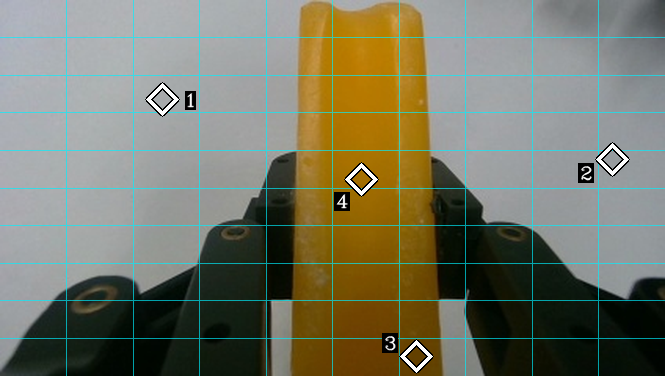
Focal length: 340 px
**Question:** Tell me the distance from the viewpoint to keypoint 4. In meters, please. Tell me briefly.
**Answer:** Maybe 0.082 metres.

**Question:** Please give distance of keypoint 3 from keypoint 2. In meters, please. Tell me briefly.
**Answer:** Close to 0.197 metres.

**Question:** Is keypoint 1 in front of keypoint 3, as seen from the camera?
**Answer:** No.

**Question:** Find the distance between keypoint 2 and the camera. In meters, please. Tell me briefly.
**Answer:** Approximately 0.196 metres.

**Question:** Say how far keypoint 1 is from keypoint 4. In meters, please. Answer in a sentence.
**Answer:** My estimate is 0.166 metres.

